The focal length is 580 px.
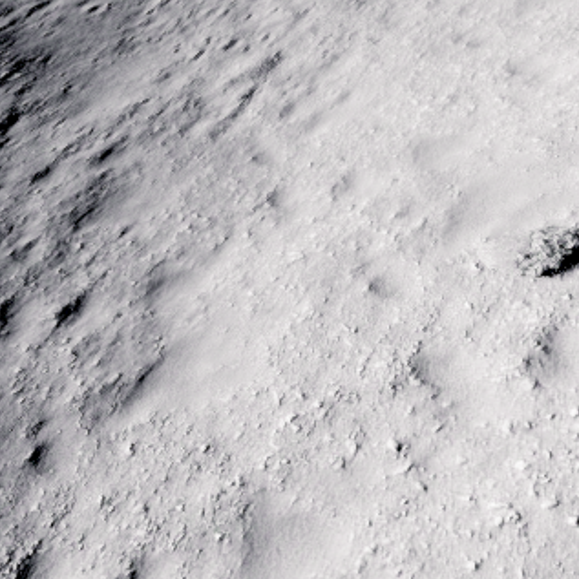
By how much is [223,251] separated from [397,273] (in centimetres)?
264

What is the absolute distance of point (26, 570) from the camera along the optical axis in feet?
17.1

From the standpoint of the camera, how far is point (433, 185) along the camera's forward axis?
770 centimetres

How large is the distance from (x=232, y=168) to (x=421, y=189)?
3.45m

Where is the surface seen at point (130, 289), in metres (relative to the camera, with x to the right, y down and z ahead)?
(-2.16, 0.03, 8.01)

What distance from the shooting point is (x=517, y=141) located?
772cm

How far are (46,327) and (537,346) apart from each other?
6.02m

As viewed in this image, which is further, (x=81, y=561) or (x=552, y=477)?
(x=81, y=561)

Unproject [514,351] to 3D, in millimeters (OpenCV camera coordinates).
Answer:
(2082, 589, 5351)

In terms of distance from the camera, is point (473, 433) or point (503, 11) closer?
point (473, 433)

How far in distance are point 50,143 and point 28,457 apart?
24.6 feet

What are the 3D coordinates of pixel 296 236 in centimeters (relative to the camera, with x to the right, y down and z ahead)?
(11, -69, 794)

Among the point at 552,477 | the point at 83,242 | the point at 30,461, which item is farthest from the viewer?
the point at 83,242

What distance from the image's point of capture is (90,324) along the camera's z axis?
7.65m

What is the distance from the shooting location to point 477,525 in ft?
14.1

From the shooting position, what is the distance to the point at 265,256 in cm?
781

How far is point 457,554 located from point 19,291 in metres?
6.97

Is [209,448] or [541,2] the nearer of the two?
[209,448]

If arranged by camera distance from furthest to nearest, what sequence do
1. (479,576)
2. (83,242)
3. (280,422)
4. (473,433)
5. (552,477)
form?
(83,242) → (280,422) → (473,433) → (552,477) → (479,576)

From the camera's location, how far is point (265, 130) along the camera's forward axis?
10.5 metres

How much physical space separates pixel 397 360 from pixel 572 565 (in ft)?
7.83

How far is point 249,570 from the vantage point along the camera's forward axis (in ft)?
15.1

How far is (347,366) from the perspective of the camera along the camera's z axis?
19.3 feet
